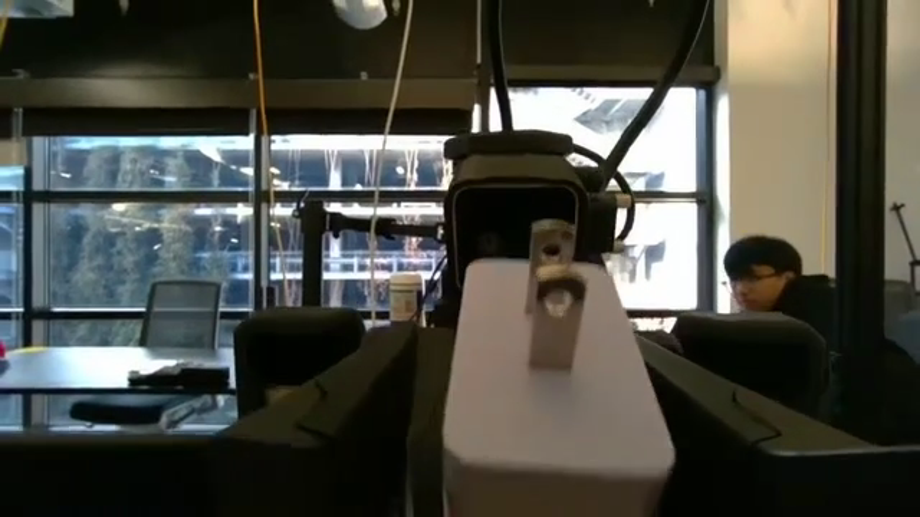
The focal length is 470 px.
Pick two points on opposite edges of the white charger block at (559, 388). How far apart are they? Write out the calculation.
Actual size ~ 2.9 cm
Edges: (449, 388), (651, 388)
Size in the image = 651 - 449 = 202 px
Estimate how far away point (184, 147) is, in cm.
322.7
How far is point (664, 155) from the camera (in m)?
3.466
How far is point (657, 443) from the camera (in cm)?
5.9
